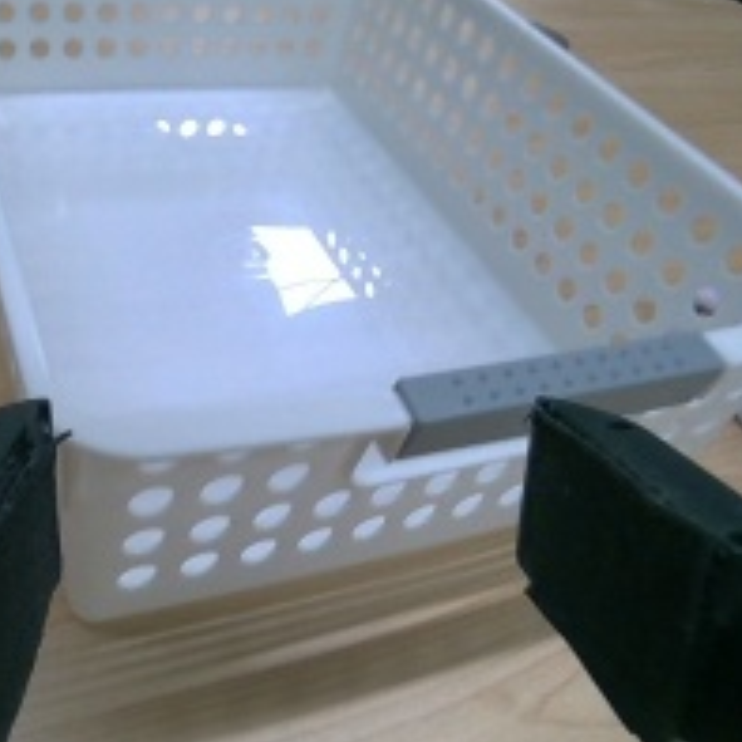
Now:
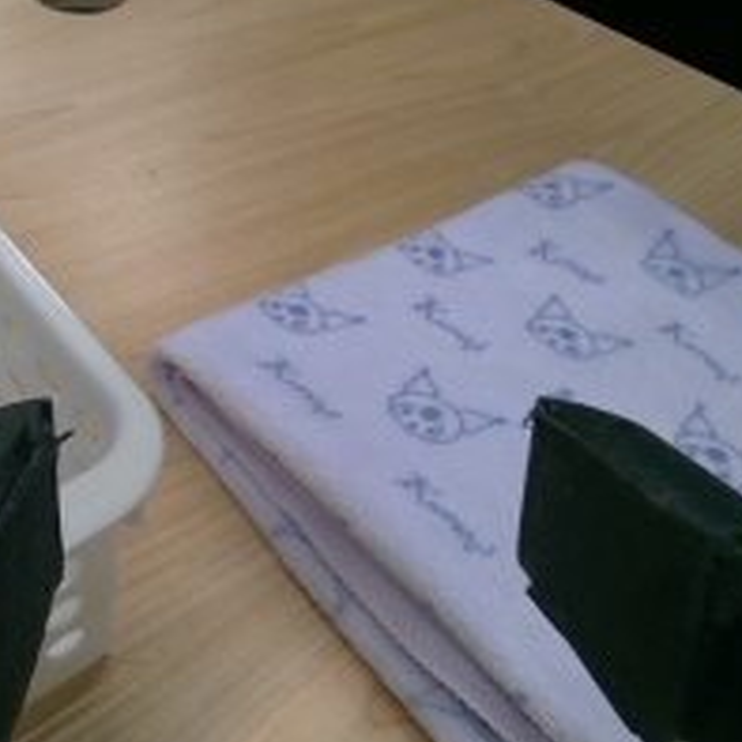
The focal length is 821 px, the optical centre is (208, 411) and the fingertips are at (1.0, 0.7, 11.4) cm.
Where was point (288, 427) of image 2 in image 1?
out of view
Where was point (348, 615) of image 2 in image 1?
out of view
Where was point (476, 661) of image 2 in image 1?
out of view
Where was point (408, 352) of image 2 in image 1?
out of view
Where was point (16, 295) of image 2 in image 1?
[728, 200]
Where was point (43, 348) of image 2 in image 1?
out of view
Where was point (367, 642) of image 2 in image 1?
out of view
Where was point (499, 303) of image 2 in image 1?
out of view
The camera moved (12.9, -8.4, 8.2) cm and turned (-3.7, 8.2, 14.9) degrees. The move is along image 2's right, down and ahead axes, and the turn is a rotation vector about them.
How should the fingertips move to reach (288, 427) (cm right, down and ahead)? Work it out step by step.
Same point in image 1: out of view, so can't triangulate
Depth by eye ≈ 20.6 cm
Right of the camera = (x − centre x) × depth ÷ focal length = (288 − 208) × 20.6 ÷ 821 = 2.0 cm
Down from the camera = (y − centre y) × depth ÷ focal length = (427 − 411) × 20.6 ÷ 821 = 0.4 cm
Offset = (right, down, depth) − fingertips = (2.0, 0.4, 20.6) − (1.0, 0.7, 11.4) = (1.0, -0.3, 9.2) cm
Is that point where the fingertips would close? no
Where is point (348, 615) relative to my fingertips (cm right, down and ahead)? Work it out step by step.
Same point in image 1: out of view, so can't triangulate
Depth by eye ≈ 20.0 cm
Right of the camera = (x − centre x) × depth ÷ focal length = (348 − 208) × 20.0 ÷ 821 = 3.4 cm
Down from the camera = (y − centre y) × depth ÷ focal length = (615 − 411) × 20.0 ÷ 821 = 5.0 cm
Offset = (right, down, depth) − fingertips = (3.4, 5.0, 20.0) − (1.0, 0.7, 11.4) = (2.4, 4.3, 8.6) cm
Is that point where the fingertips would close? no
